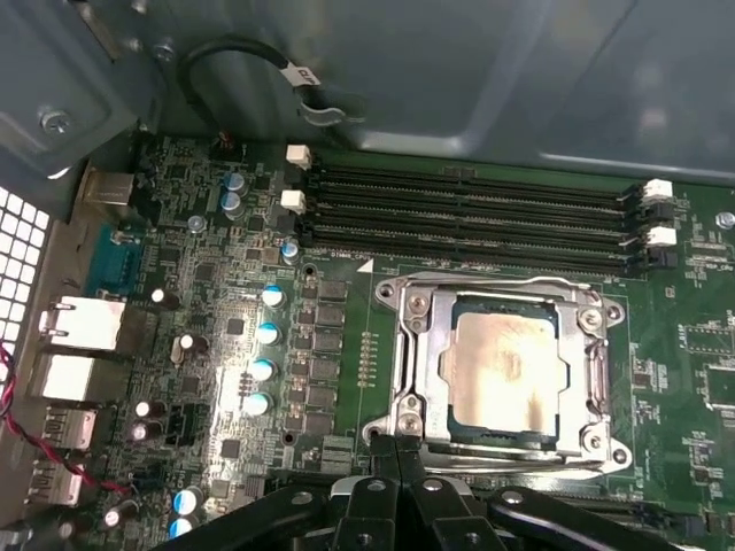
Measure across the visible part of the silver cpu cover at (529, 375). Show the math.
Physical span ≈ 8.3 cm
Edges: (393, 370), (608, 379)
Span in pixels = √((608 − 393)² + (379 − 370)²) = 215 px
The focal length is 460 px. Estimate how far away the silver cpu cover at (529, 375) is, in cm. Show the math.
Depth = focal length × physical span ÷ span in pixels = 460 × 8.3 ÷ 215 = 17.8 cm
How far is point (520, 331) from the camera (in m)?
0.176
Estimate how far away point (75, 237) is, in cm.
16.3
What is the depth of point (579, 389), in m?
0.172
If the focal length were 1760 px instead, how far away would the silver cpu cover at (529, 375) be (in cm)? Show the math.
Depth = focal length × physical span ÷ span in pixels = 1760 × 8.3 ÷ 215 = 67.9 cm
